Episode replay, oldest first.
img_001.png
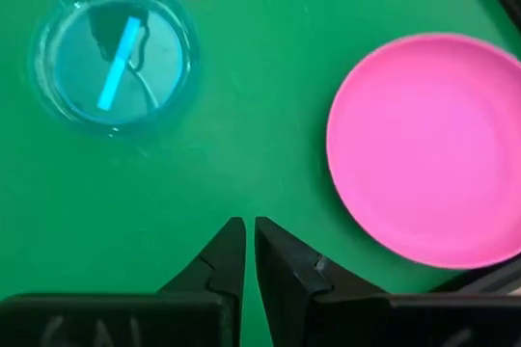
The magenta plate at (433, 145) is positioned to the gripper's right.
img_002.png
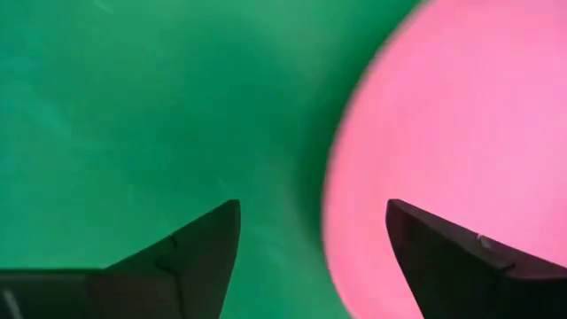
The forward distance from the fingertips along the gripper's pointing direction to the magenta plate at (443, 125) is 3.6 cm.
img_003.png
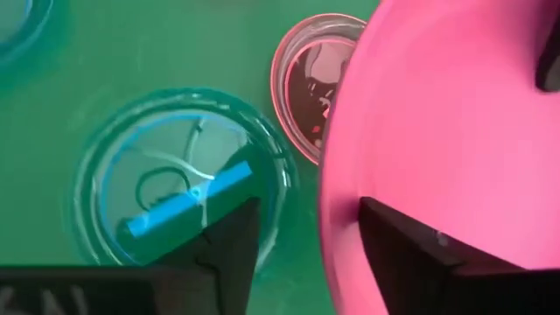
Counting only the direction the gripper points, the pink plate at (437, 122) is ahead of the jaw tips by 3.3 cm.
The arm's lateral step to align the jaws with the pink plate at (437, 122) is 6.2 cm right.
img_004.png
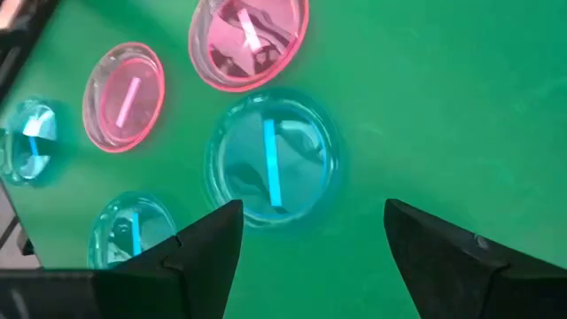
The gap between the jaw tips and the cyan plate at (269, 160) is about 20.4 cm.
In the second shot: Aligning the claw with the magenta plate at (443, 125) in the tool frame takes 6.4 cm right and 2.4 cm up.
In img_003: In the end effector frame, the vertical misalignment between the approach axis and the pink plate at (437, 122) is 2.6 cm up.
